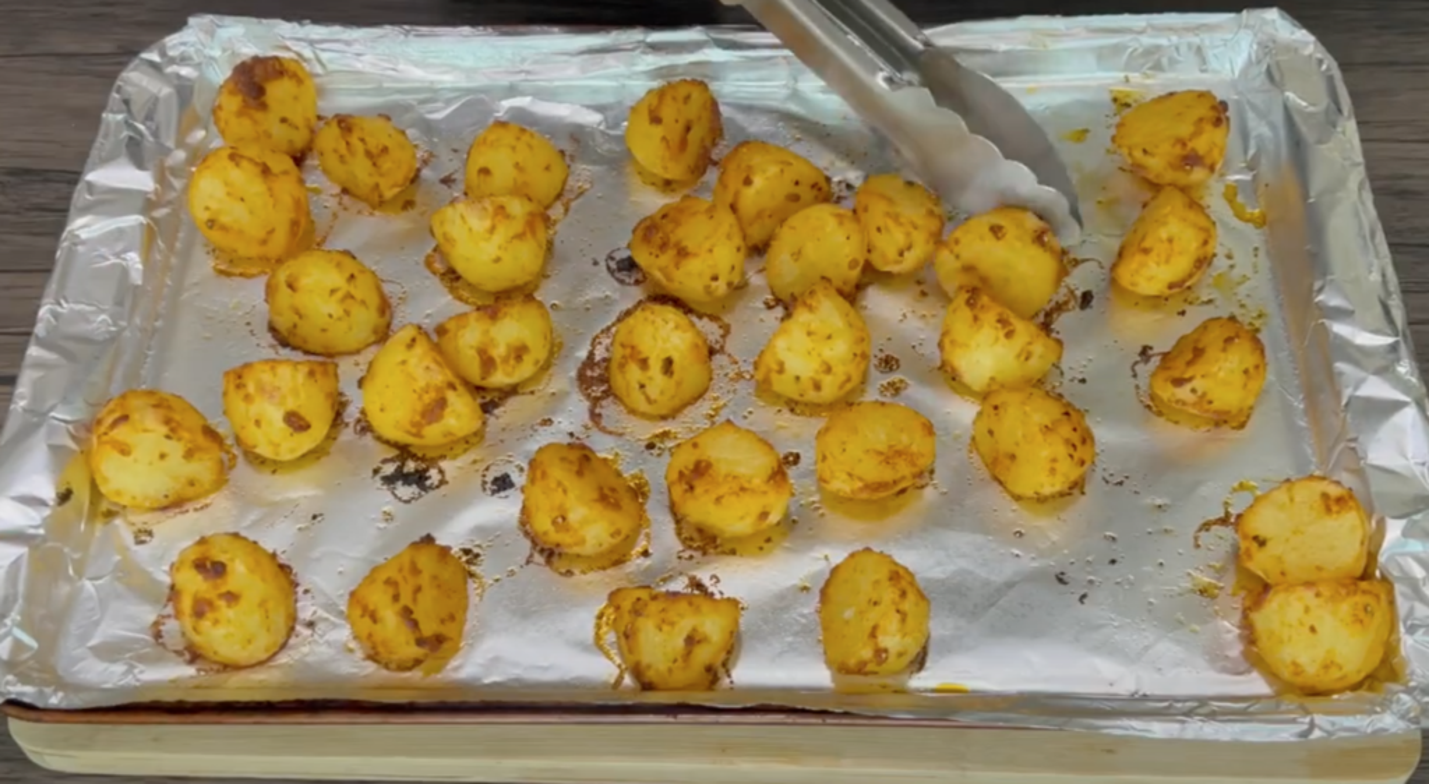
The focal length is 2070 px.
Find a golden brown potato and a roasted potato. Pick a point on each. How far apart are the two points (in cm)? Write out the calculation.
Golden brown potato: pixel (155, 451), depth ≈ 66.8 cm
Roasted potato: pixel (1322, 631), depth ≈ 62.0 cm
Offset across the image ≈ 36.6 cm
Depth offset = 66.8 - 62.0 = 4.8 cm
Distance = √(offset across the image² + depth offset²) = √(36.6² + 4.8²) = 36.9 cm
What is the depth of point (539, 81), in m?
0.809
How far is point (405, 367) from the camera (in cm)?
68.1
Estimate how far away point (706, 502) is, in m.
0.659
